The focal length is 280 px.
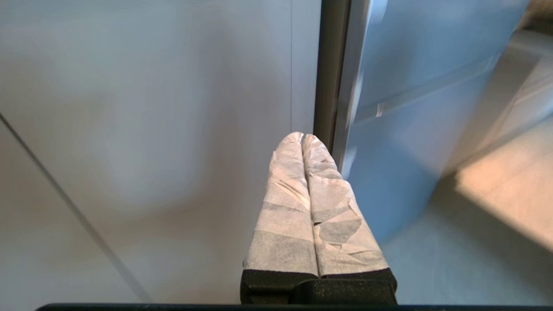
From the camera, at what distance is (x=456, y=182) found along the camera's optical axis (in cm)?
155.2

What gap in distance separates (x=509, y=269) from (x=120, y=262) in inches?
57.86

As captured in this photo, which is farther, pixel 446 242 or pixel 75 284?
pixel 446 242

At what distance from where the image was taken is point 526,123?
173.6 centimetres

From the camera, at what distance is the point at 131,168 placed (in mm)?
524

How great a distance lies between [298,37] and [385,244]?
1081mm

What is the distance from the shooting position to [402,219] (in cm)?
126.0

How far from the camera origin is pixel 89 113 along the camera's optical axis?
1.422 feet

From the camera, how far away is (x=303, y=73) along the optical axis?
604 millimetres

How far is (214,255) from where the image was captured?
2.703ft

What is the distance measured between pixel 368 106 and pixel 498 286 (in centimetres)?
106.3

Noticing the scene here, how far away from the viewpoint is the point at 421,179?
1.103 m

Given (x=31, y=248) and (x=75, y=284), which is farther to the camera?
(x=75, y=284)

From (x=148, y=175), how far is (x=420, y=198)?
3.655ft

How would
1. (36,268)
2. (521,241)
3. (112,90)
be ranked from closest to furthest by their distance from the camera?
(112,90)
(36,268)
(521,241)

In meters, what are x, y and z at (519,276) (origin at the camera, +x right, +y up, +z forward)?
(1.020, -0.499, 1.165)

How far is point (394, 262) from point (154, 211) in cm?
104.9

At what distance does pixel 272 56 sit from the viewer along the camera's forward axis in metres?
0.541

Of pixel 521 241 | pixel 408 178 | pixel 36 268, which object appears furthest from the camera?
pixel 521 241

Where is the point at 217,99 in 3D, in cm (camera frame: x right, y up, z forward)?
(-10.6, 10.7, 53.4)

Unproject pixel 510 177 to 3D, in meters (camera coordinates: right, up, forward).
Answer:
(1.324, -0.120, 1.566)

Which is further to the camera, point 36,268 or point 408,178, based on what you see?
point 408,178

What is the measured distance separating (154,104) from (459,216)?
1.498 m
